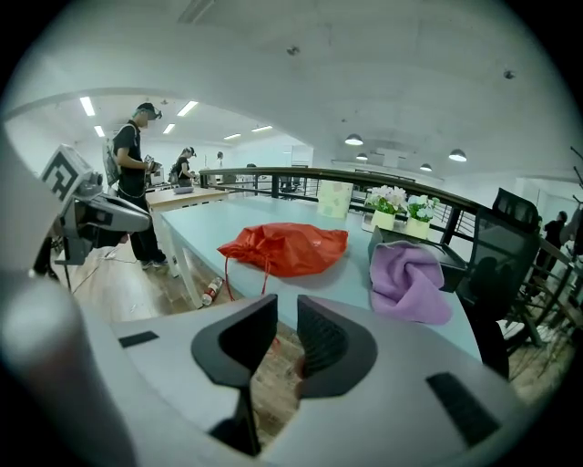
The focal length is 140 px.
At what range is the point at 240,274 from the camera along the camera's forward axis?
257 millimetres

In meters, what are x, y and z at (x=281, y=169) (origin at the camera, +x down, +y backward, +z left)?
(-0.502, -1.100, 0.065)

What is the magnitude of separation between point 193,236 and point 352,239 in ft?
1.722

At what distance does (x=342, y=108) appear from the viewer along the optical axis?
3.010 meters

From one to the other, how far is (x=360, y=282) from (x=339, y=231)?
0.540ft

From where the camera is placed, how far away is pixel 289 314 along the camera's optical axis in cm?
18.8

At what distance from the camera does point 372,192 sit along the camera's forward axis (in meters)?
0.529

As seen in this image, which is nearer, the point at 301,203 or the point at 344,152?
the point at 301,203

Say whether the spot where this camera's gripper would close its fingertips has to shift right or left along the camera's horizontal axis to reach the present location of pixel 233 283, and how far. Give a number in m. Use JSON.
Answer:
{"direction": "left", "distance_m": 0.100}

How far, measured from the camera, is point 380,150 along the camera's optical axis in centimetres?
454.1

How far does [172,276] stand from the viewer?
1.078 metres

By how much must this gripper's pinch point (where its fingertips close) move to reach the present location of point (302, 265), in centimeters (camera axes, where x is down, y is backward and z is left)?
(0.6, -10.6, -2.8)

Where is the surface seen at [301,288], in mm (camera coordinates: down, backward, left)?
(110, -238, -21)

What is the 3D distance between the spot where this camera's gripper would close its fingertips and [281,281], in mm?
154

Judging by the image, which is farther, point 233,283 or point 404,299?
point 233,283

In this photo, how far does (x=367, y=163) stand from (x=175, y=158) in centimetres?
823.2

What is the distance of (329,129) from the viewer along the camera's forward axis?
4.219 meters

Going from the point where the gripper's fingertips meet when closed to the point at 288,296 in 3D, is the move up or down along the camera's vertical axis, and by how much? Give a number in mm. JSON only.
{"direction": "down", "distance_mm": 63}

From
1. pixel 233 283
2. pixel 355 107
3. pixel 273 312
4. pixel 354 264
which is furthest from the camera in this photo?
pixel 355 107

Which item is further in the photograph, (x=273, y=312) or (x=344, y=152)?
(x=344, y=152)

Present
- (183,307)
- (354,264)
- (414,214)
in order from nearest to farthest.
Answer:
(354,264)
(414,214)
(183,307)

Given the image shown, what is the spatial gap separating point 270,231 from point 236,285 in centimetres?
12.4

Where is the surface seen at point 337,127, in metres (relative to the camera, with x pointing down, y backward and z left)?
(-3.536, -3.996, -1.666)

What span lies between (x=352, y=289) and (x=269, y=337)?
206mm

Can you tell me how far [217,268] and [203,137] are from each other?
22.628 feet

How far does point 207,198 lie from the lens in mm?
1214

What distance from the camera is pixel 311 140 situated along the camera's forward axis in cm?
399.8
